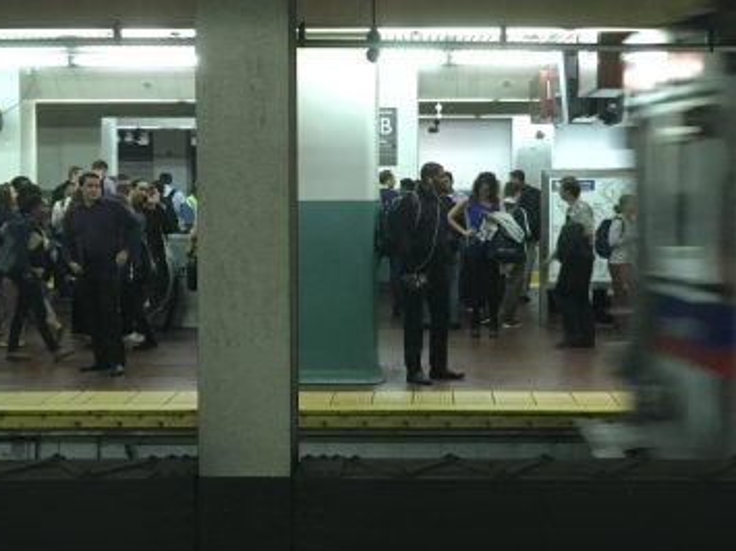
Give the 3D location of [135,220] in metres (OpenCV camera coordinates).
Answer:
(-2.17, -0.52, 11.95)

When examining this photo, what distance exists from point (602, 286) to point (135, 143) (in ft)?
27.9

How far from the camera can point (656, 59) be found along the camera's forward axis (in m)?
6.28

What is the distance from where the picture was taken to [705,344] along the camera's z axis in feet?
17.1

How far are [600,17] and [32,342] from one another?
8101mm

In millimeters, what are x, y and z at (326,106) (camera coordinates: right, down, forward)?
(-350, -1436, 10736)

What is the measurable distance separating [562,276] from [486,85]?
6.87 meters

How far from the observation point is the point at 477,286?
14576 mm

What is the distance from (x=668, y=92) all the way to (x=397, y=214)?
17.4 ft

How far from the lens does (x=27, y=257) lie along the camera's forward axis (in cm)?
1244

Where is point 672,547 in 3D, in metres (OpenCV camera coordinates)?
(0.82, 0.73, 3.42)

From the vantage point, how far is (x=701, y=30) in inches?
205

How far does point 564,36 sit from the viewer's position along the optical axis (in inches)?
425

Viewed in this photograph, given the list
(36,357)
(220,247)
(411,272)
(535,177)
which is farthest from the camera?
(535,177)

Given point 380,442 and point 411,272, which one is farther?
point 411,272

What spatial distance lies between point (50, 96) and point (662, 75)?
14.4 meters

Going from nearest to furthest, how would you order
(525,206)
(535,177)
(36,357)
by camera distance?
(36,357) → (525,206) → (535,177)

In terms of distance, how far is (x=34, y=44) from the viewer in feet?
26.3

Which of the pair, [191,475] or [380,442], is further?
[380,442]

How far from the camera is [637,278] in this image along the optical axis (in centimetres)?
611

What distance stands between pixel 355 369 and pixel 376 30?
3743 millimetres

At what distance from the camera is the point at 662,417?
18.8ft
